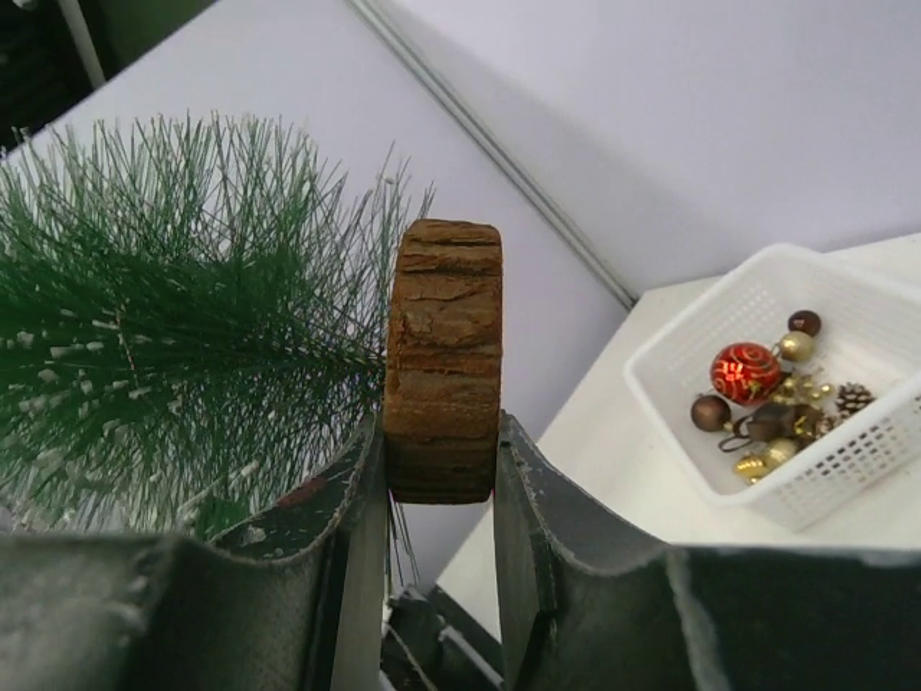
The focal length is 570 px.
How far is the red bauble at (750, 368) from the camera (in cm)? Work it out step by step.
Physical size ≈ 7.2 cm
Opposite edges: (724, 395), (768, 350)
Size in pixels = √((768 − 724)² + (395 − 350)²) = 63 px
Distance = focal length × physical size ÷ size in pixels = 570 × 7.2 ÷ 63 = 65.1 cm
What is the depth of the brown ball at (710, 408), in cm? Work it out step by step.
Physical size ≈ 4.4 cm
Opposite edges: (710, 395), (710, 431)
Size in pixels = 431 − 395 = 36 px
Distance = focal length × physical size ÷ size in pixels = 570 × 4.4 ÷ 36 = 69.7 cm
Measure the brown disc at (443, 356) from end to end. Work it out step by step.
Physical size ≈ 6.8 cm
Opposite edges: (436, 502), (450, 222)
Size in pixels = √((450 − 436)² + (502 − 222)²) = 280 px
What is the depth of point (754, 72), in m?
0.69
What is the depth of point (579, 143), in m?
0.97
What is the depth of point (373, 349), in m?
0.17
